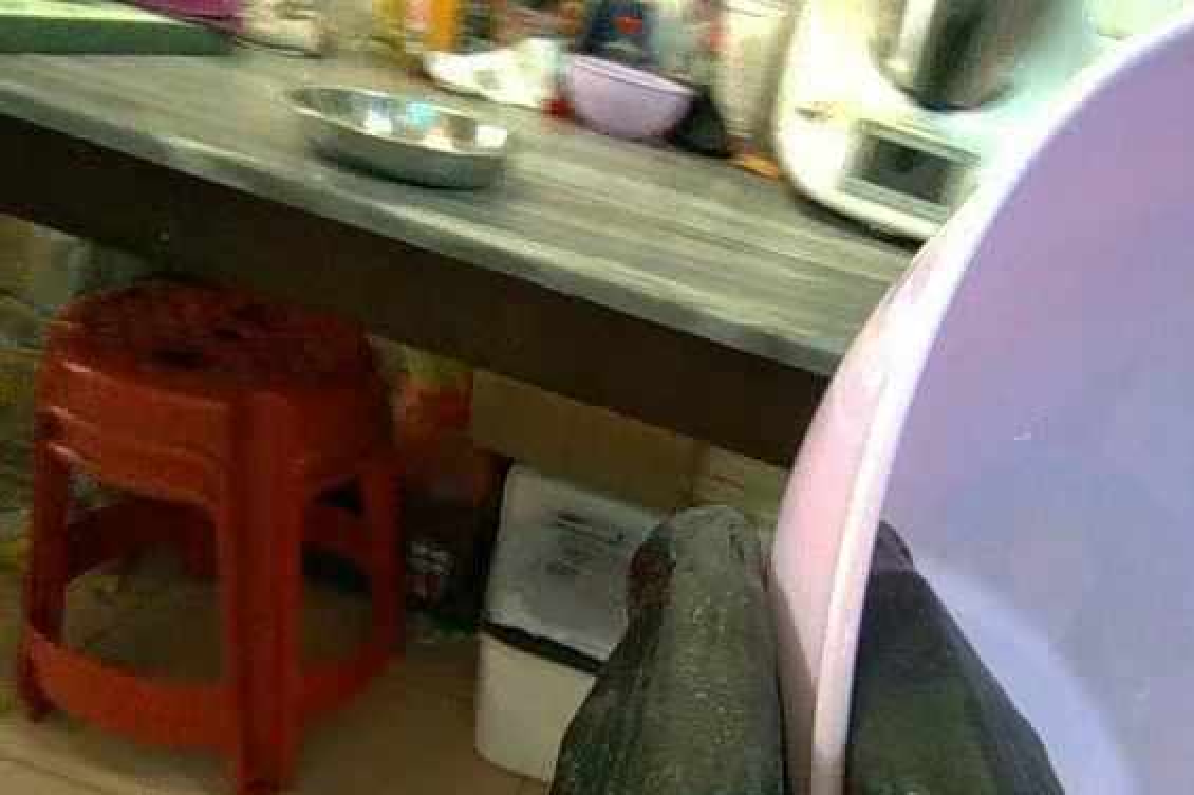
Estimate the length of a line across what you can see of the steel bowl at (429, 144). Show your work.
Real size ≈ 13.6 cm
Edge pixels: (298, 114), (506, 162)
Apparent size = √((506 − 298)² + (162 − 114)²) = 213 px
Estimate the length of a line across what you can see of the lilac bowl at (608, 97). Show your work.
Real size ≈ 13.2 cm
Edge pixels: (566, 84), (679, 119)
Apparent size = √((679 − 566)² + (119 − 84)²) = 118 px
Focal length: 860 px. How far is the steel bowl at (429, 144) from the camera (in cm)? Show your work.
Depth = focal length × real size / apparent size = 860 × 13.6 / 213 = 54.9 cm
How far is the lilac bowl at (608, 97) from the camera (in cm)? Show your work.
Depth = focal length × real size / apparent size = 860 × 13.2 / 118 = 96.2 cm
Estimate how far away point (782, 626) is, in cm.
7.2
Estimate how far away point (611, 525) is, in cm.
110.5
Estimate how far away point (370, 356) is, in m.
0.913
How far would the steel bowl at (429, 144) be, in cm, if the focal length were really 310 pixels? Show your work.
Depth = focal length × real size / apparent size = 310 × 13.6 / 213 = 19.8 cm
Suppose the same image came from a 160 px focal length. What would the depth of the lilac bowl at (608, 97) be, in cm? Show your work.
Depth = focal length × real size / apparent size = 160 × 13.2 / 118 = 17.9 cm
